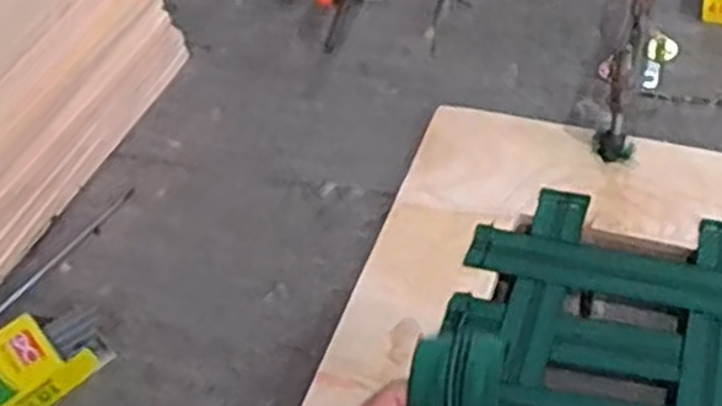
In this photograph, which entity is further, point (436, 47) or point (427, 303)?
point (436, 47)

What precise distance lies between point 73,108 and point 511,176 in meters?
0.436

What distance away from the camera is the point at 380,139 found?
90.1cm

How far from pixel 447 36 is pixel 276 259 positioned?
34.2 centimetres

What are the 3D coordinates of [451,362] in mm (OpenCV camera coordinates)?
(46, 80, 435)

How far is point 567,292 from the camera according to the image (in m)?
0.726

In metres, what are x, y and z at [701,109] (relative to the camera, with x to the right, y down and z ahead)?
(0.346, -0.095, 0.837)

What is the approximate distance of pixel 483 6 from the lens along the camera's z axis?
3.346ft

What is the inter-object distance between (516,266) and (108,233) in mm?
407

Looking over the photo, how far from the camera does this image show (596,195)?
2.557 ft

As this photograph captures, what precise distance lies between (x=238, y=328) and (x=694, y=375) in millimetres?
391

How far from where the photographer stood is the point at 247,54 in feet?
3.436

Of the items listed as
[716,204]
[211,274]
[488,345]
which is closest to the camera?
[488,345]

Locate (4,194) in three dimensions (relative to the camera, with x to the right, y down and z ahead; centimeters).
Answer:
(-31.7, -0.8, 87.4)

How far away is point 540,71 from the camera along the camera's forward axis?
926 millimetres

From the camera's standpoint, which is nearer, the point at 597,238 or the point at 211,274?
the point at 597,238

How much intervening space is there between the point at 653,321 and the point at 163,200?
20.00 inches

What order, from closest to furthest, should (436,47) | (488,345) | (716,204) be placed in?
(488,345) < (716,204) < (436,47)

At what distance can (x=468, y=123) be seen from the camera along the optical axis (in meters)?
0.880

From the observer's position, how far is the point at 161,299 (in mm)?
840

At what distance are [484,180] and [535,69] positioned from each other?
0.182 m

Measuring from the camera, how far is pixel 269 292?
0.815m
